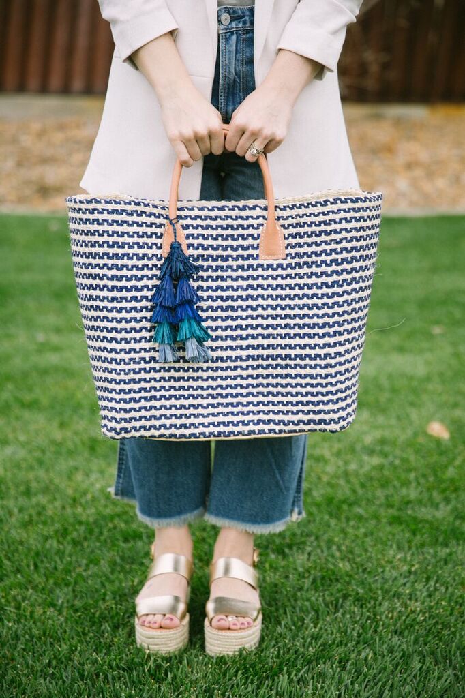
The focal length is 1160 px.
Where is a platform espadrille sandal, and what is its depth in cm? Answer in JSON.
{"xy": [165, 606], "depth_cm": 200.0}
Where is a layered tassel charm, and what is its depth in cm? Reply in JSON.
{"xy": [178, 309], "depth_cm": 176.2}
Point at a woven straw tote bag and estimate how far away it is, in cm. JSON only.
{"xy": [225, 309], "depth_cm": 180.8}
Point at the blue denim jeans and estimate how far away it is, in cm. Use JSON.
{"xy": [222, 462], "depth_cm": 202.7}
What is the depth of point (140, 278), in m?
1.781
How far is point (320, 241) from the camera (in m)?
1.796
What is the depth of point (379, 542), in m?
2.359
